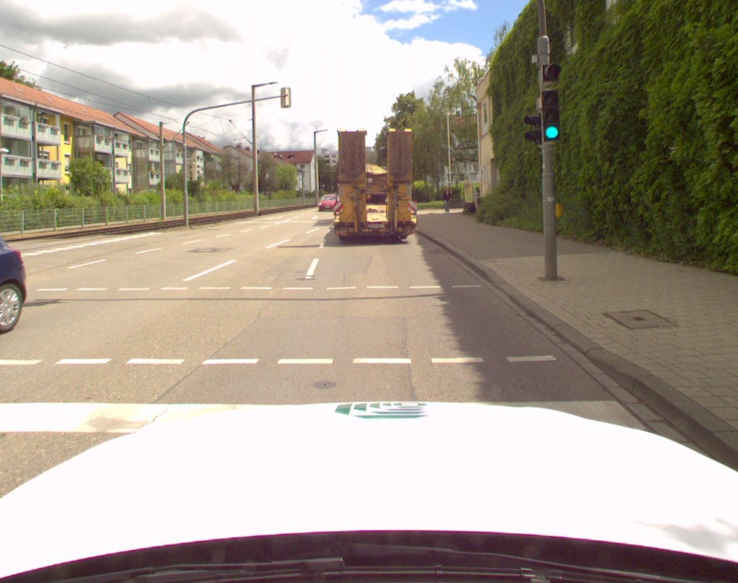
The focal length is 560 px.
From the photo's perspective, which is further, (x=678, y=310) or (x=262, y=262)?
(x=262, y=262)

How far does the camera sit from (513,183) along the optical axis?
894 inches

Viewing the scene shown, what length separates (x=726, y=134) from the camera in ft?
26.9

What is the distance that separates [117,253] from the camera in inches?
634

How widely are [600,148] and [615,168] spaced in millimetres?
1029

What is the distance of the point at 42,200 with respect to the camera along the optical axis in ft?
103

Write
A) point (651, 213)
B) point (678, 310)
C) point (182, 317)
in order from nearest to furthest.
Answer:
point (678, 310), point (182, 317), point (651, 213)

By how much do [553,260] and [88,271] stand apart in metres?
9.79

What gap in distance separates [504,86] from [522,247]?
14.5 metres

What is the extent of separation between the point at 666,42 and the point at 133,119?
68.0 metres

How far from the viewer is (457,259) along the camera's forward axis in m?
13.3

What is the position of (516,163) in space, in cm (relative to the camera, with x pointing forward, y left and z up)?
(2259, -611, 522)

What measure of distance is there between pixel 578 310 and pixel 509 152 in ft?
60.6

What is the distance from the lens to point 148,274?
38.6ft

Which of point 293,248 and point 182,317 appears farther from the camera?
point 293,248

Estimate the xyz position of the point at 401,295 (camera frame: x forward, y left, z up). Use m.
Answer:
(8.68, -0.50, -0.03)

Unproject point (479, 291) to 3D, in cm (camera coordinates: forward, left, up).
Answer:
(908, -176, 3)

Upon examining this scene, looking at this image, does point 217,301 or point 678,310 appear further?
point 217,301

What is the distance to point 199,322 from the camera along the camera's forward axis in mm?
7144

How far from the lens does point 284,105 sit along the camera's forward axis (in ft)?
86.0

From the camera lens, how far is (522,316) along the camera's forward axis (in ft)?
23.5

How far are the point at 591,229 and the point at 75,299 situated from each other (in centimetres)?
1129

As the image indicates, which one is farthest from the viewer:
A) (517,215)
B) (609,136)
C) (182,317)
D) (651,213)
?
(517,215)
